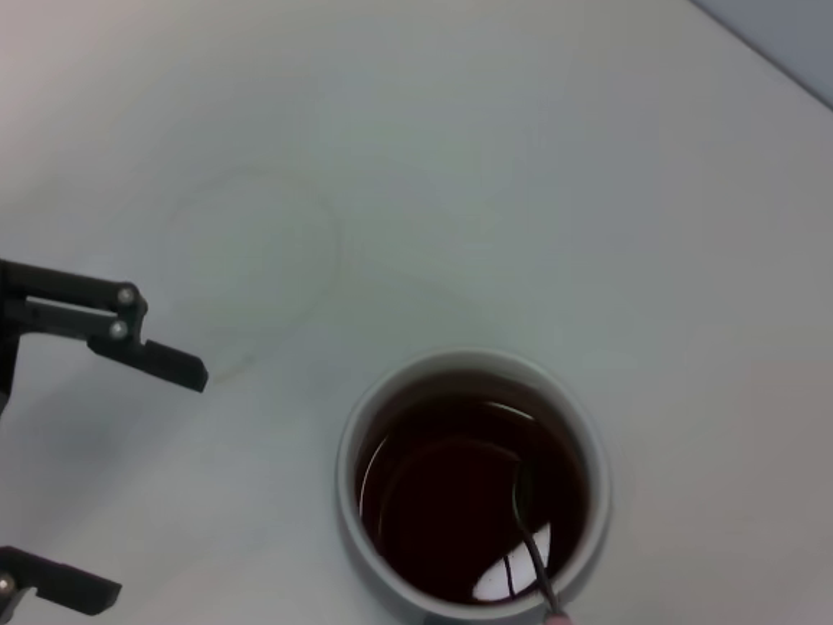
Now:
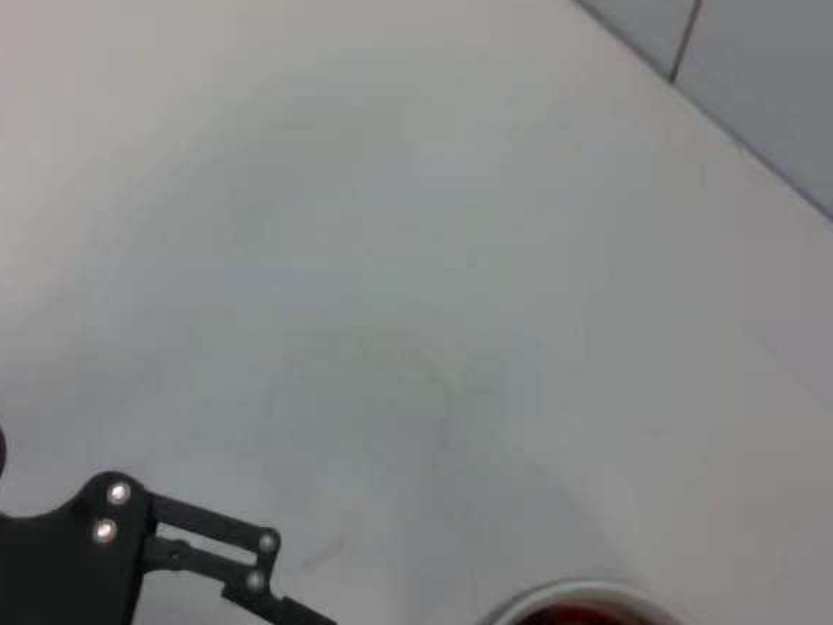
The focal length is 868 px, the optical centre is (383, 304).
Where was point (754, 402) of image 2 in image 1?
[642, 185]
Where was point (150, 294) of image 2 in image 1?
[44, 130]
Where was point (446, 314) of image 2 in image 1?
[343, 127]
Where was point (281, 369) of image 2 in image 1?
[181, 193]
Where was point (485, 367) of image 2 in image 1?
[383, 176]
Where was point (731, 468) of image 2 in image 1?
[619, 249]
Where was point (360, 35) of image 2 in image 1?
out of view
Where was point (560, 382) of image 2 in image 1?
[456, 183]
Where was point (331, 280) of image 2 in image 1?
[226, 102]
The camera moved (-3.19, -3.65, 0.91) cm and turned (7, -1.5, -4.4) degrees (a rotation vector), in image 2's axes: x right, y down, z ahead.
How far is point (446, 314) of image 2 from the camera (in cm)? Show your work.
Same point in image 1: (343, 127)
Lens distortion: small
Without the rotation = (343, 127) rotated by (-7, 1.5, 4.4) degrees = (376, 234)
Disparity in y = 234 - 314 = -80 px
Pixels from centre = 234 - 304 = -70 px
Depth = (focal length * move down - pixels from centre * move ahead) / disparity = (868 * (-3.65) - (-70) * 0.91) / (-80) = (-3168.2 - (-63.7)) / (-80) = -3104.5 / (-80) = 38.8 cm
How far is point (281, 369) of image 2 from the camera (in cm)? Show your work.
Same point in image 1: (181, 193)
Lens distortion: small
Without the rotation = (181, 193) rotated by (-7, 1.5, 4.4) degrees = (211, 286)
Disparity in y = 286 - 369 = -83 px
Pixels from centre = 286 - 304 = -18 px
Depth = (focal length * move down - pixels from centre * move ahead) / disparity = (868 * (-3.65) - (-18) * 0.91) / (-83) = (-3168.2 - (-16.38)) / (-83) = -3151.82 / (-83) = 38.0 cm
